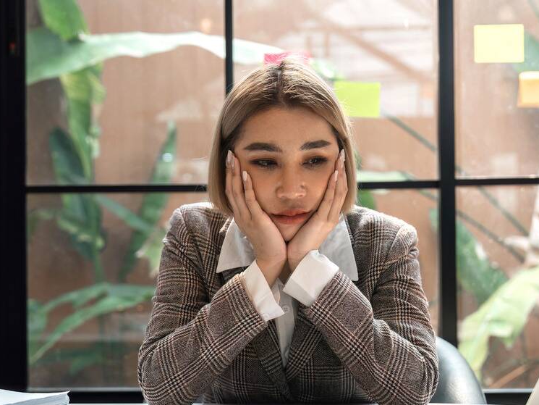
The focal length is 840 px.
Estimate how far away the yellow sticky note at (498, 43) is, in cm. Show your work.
Edge pixels: (473, 43), (524, 43)
Real span: about 17.0 cm
Span in the image = 524 - 473 = 51 px
Distance = focal length * real span / span in the image = 840 * 17.0 / 51 = 280.0 cm
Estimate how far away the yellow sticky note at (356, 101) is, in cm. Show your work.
Edge pixels: (334, 92), (380, 92)
Real span: about 15.7 cm
Span in the image = 380 - 334 = 46 px
Distance = focal length * real span / span in the image = 840 * 15.7 / 46 = 286.7 cm
